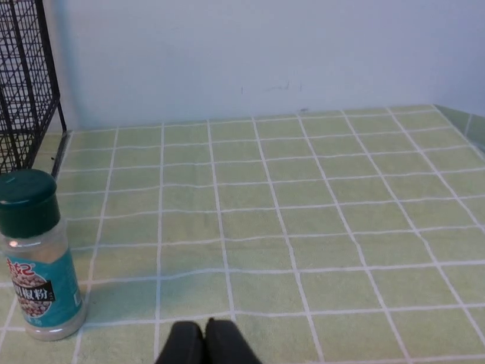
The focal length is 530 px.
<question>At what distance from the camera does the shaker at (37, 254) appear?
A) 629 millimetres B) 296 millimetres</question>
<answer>B) 296 millimetres</answer>
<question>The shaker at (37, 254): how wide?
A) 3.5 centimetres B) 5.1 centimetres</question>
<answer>A) 3.5 centimetres</answer>
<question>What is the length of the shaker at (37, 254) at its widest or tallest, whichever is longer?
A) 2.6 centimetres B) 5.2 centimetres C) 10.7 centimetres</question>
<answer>C) 10.7 centimetres</answer>
